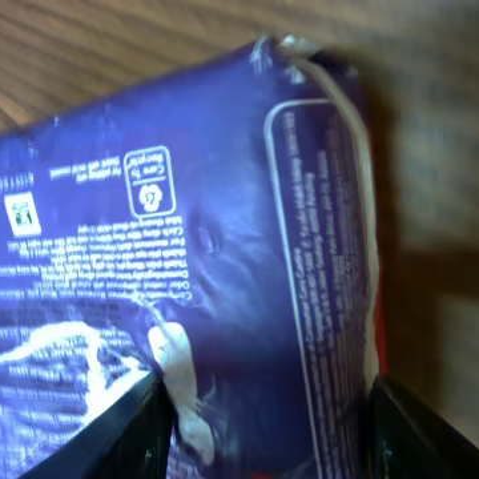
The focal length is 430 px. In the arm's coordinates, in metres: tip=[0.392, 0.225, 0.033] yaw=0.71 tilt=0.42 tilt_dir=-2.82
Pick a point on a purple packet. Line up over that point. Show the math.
Purple packet: pixel (137, 241)
Spot straight below the gripper: (267, 395)
Error right in the image ~ -0.024 m
Error up in the image ~ 0.035 m
Image right, in the arm's axes = (cos(yaw), sin(yaw)) = (cos(0.71), sin(0.71)) = (0.758, 0.652)
Image up, in the arm's axes = (-sin(yaw), cos(yaw)) = (-0.652, 0.758)
Move = error right * image right + error up * image up = -0.024 * (0.758, 0.652) + 0.035 * (-0.652, 0.758) = (-0.041, 0.011) m
Target = tip + move = (0.392, 0.225) + (-0.041, 0.011) = (0.351, 0.236) m
Distance to move = sqrt((-0.041)**2 + 0.011**2) = 0.042 m
Lined up already (within 0.02 m)? 0.042 >= 0.02, so no
